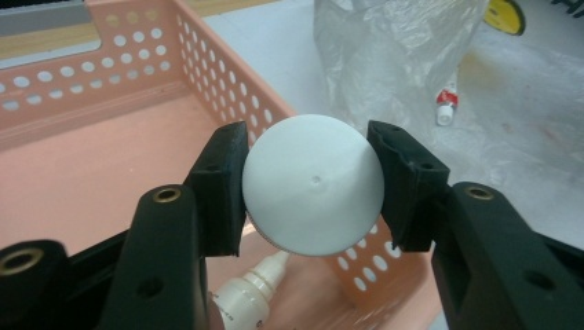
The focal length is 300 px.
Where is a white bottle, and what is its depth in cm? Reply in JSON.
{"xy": [241, 299], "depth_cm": 15.5}
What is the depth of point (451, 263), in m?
0.066
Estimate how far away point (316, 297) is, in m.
0.187
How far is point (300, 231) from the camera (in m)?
0.075
